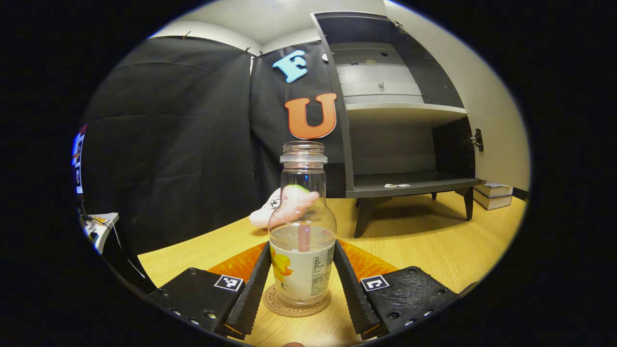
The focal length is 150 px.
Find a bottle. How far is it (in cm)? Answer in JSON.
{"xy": [302, 220], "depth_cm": 10.4}
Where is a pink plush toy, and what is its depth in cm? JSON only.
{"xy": [299, 198], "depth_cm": 10.8}
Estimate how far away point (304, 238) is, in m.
0.10
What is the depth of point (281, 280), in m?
0.10
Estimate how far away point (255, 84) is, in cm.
82.7
